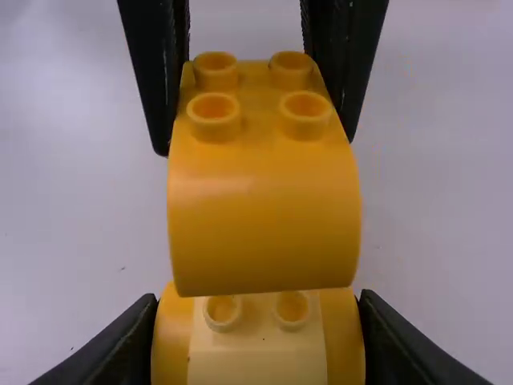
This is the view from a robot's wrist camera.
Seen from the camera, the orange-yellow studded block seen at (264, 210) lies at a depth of 2.1 inches.
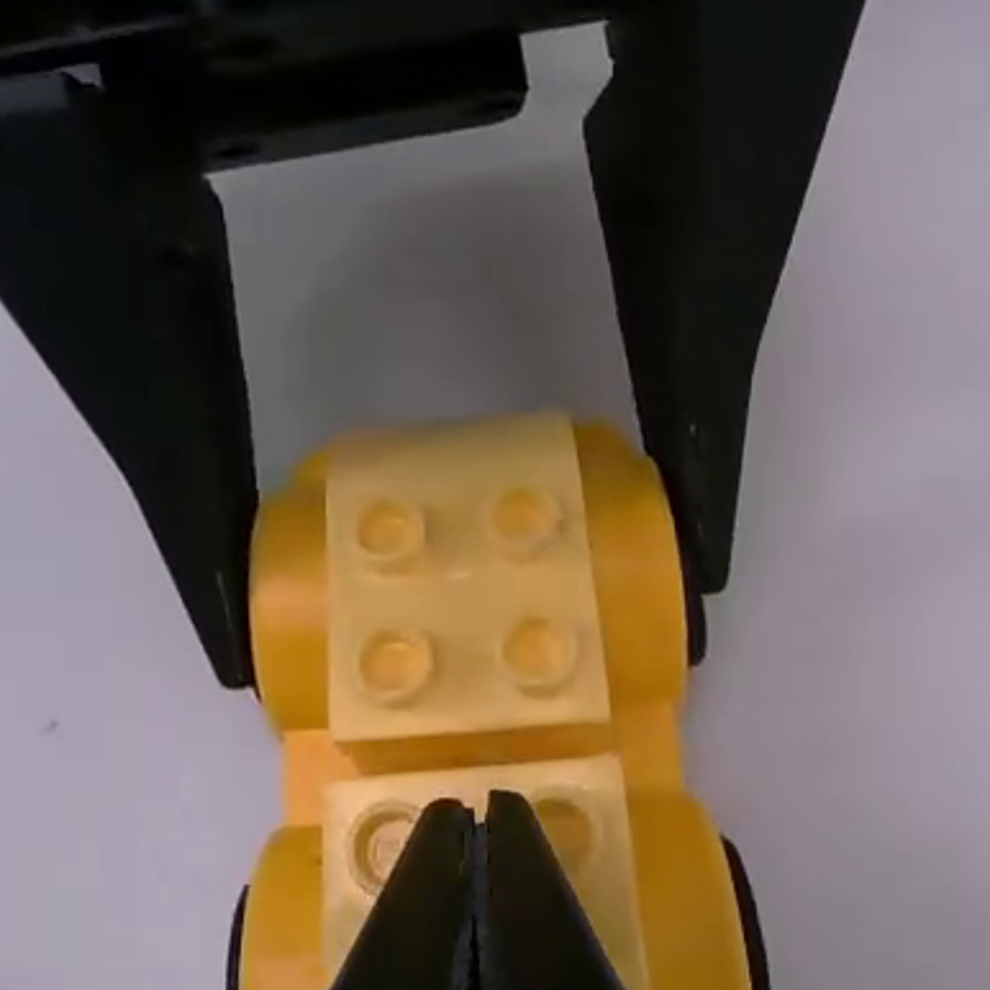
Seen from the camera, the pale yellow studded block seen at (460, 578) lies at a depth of 4.6 inches.
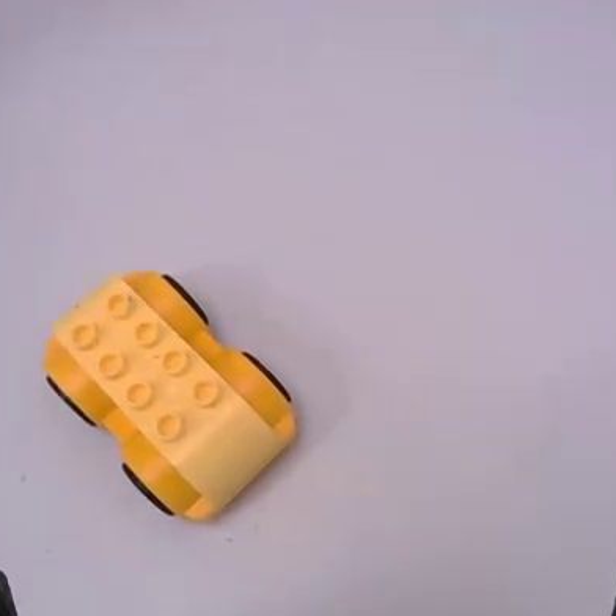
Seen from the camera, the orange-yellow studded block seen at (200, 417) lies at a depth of 8.0 inches.
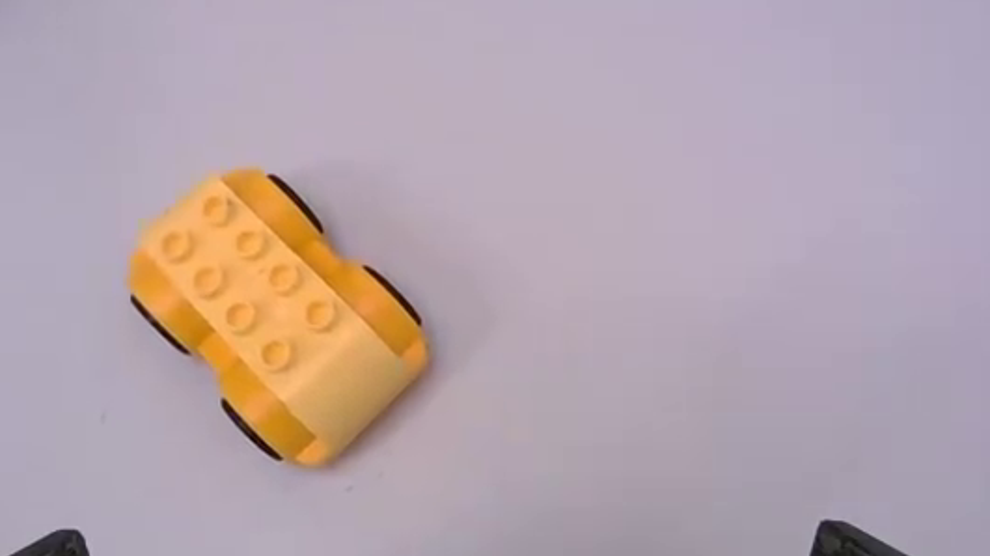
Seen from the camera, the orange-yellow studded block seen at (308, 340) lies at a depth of 8.0 inches.
